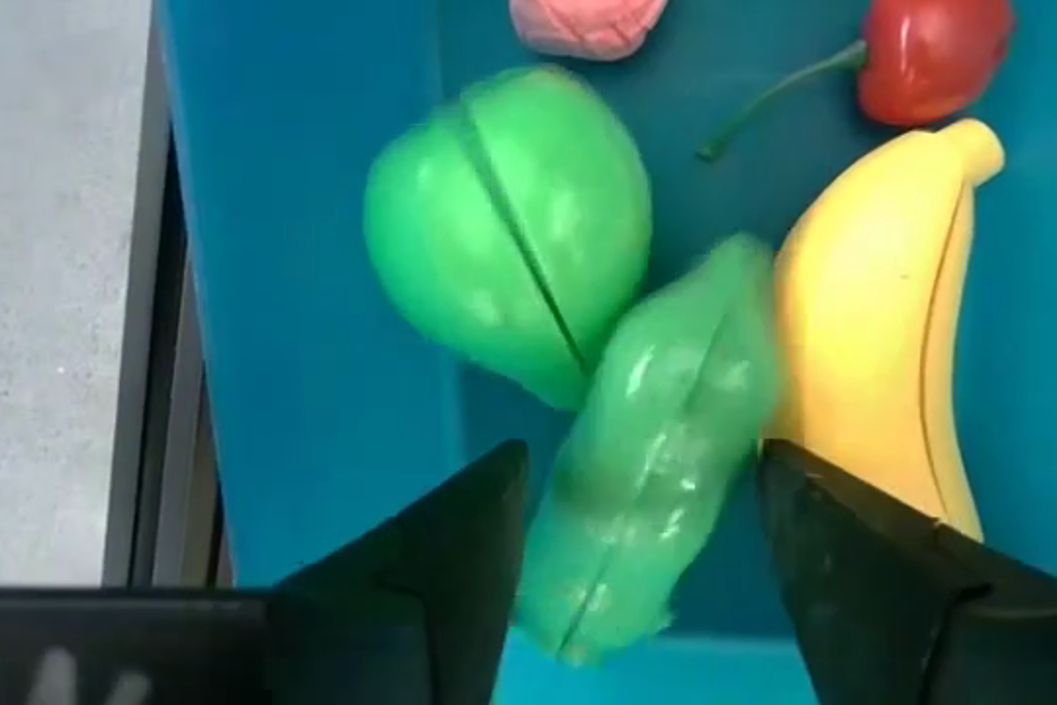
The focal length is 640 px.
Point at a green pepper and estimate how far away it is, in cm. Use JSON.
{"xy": [507, 224], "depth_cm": 9.0}
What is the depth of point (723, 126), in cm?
12.9
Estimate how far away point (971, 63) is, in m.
0.105
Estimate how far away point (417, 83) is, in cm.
13.0
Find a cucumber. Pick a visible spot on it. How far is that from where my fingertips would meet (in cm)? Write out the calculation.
Where the fingertips would meet: at (650, 469), depth ≈ 11.0 cm
Cucumber: at (656, 431), depth ≈ 10.1 cm
Ahead = object depth - fingertip depth = 10.1 - 11.0 = -0.9 cm
Right of the fingertips ≈ 0.0 cm
Down from the fingertips ≈ -0.7 cm
Total distance = √(ahead² + right² + down²) = √((-0.9)² + 0.0² + (-0.7)²) = 1.1 cm
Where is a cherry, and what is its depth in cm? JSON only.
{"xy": [930, 47], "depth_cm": 10.4}
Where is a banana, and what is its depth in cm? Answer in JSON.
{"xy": [879, 353], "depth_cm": 9.8}
